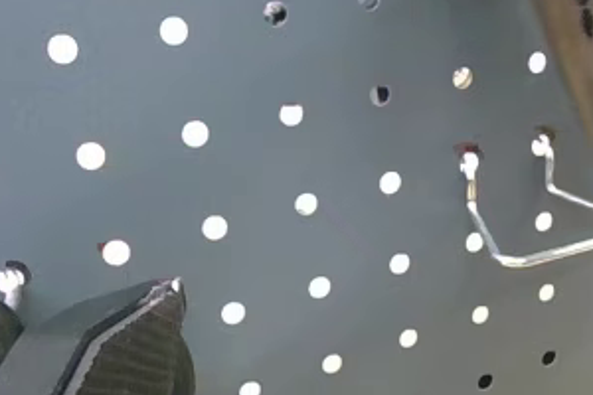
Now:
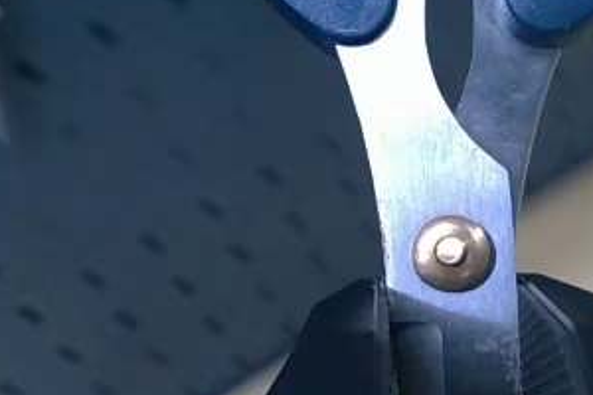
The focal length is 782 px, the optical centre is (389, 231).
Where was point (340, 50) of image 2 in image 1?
moved
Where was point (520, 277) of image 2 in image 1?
on the gripper
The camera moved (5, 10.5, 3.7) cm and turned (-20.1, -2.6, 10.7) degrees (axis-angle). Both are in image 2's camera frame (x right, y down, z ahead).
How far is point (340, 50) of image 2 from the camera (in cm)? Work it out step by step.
Same point in image 1: it moved, so can't triangulate
Estimated depth: about 9.7 cm
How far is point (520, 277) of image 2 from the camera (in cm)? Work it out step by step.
Same point in image 1: it moves with the camera, so can't triangulate
Estimated depth: about 9.5 cm
